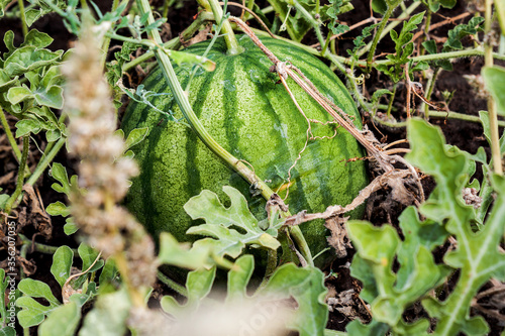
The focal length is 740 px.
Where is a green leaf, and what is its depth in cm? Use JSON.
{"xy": [270, 293], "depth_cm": 60.4}
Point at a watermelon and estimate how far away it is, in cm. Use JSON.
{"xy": [245, 136], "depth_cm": 73.7}
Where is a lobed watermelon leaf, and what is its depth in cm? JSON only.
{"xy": [409, 269], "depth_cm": 57.8}
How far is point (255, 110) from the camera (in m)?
0.744
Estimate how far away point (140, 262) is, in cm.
43.6
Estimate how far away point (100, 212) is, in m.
0.431
